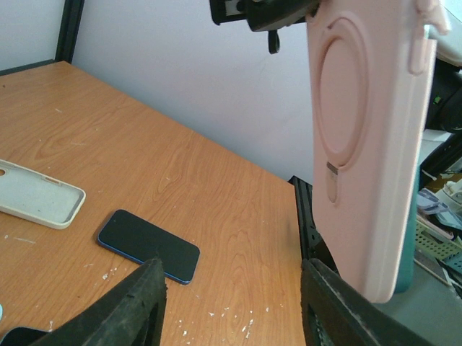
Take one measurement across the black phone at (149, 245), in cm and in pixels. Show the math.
Real size ≈ 14.5 cm
Opposite edges: (106, 224), (195, 268)
Size in the image = √((195 − 106)² + (268 − 224)²) = 99 px
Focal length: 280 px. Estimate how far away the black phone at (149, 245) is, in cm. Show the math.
Distance from the camera = focal length × real size / size in the image = 280 × 14.5 / 99 = 41.0 cm
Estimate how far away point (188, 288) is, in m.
0.401
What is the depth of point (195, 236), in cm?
48.5
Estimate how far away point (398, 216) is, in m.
0.083
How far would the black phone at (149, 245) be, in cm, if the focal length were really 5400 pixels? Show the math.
Distance from the camera = focal length × real size / size in the image = 5400 × 14.5 / 99 = 790.9 cm
